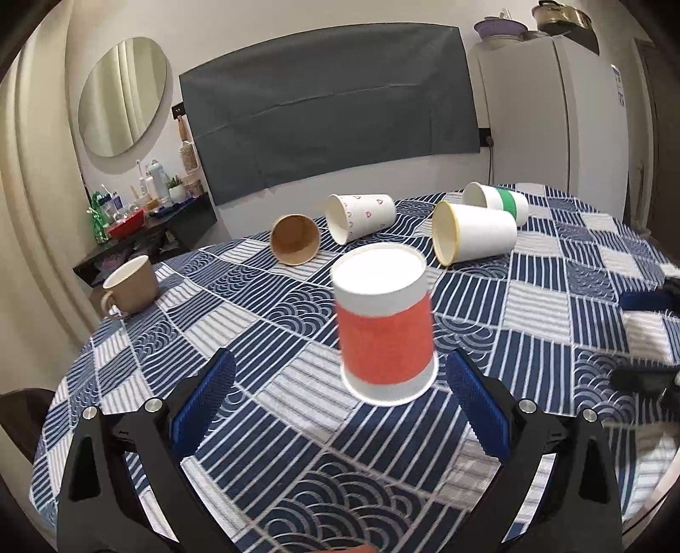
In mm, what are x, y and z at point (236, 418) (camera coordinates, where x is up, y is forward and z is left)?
(-109, 170, 80)

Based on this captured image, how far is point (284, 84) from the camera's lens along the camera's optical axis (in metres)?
0.762

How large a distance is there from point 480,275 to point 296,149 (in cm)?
86.1

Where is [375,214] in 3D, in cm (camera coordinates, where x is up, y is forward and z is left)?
(9.1, 36.6, -5.2)

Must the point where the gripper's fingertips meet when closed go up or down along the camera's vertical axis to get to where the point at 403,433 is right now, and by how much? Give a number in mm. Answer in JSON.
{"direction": "down", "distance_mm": 64}

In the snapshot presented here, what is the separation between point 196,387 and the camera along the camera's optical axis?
0.254 feet

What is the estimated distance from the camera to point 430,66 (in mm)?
744

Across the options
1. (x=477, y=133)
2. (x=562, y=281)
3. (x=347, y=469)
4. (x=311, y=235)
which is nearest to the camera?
(x=347, y=469)

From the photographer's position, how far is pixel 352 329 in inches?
5.60

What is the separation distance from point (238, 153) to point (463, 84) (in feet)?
3.184

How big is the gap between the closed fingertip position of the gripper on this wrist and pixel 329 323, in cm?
11.8

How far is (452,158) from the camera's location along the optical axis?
37.52 inches

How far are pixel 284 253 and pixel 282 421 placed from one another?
0.241 meters

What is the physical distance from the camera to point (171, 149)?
32.21 inches

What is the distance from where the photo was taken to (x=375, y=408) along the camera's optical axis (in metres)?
0.163

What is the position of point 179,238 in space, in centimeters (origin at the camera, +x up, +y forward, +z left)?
(12.7, 73.1, 51.9)

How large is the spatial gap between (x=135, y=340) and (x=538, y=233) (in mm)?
606

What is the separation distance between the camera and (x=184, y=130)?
31.22 inches

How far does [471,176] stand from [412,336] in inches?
44.34

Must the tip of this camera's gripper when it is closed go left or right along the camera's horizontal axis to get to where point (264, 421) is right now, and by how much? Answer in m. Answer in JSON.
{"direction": "left", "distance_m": 0.055}

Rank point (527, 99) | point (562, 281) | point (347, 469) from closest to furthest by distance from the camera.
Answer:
point (347, 469), point (562, 281), point (527, 99)

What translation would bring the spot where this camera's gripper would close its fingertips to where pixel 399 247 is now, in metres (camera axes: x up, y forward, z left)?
(0.053, 0.025, -0.036)

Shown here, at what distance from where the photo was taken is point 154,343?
26.1 cm

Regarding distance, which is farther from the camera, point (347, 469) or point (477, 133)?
point (477, 133)

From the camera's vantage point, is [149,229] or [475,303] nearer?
[475,303]

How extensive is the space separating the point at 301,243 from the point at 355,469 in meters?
0.310

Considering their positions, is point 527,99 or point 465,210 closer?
point 465,210
